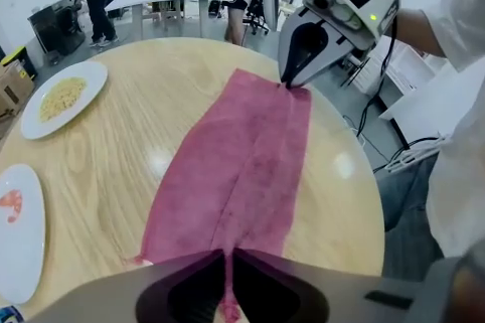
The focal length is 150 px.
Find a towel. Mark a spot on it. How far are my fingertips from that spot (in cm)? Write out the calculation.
Where the fingertips would meet: at (236, 245), depth ≈ 11.0 cm
Towel: at (238, 162), depth ≈ 15.1 cm
Ahead = object depth - fingertip depth = 15.1 - 11.0 = 4.1 cm
Right of the fingertips ≈ 0.4 cm
Down from the fingertips ≈ -6.7 cm
Total distance = sqrt(ahead^2 + right^2 + down^2) = sqrt(4.1^2 + 0.4^2 + (-6.7)^2) = 7.9 cm
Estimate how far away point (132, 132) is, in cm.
14.1
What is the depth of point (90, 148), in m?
0.125
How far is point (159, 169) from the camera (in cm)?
13.3
